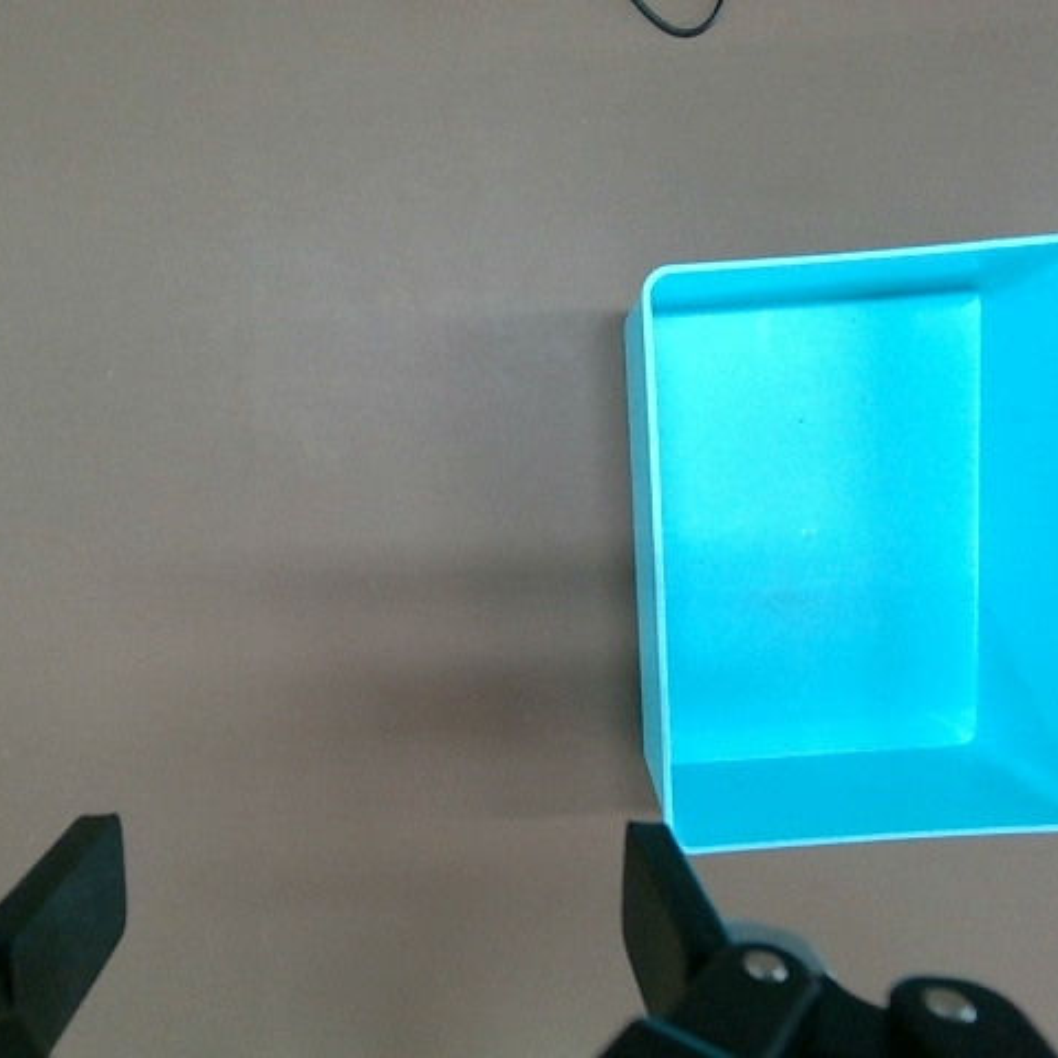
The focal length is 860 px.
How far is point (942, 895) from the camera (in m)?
0.58
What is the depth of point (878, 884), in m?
0.58
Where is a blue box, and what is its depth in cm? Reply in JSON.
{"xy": [876, 430], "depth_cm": 53.8}
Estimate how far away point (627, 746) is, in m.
0.57
